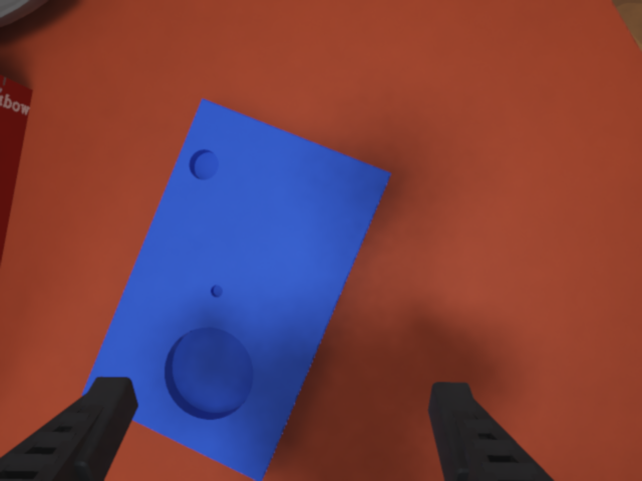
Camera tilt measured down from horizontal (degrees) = 84 deg
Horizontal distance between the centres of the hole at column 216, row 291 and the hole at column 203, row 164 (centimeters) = 5 centimetres
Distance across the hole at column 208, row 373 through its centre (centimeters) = 4 centimetres
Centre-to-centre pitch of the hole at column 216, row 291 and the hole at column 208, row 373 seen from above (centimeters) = 3 centimetres
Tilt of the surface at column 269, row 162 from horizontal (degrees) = 0 deg
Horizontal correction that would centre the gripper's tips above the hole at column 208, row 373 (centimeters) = 4 centimetres
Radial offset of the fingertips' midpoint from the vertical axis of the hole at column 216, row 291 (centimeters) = 4 centimetres
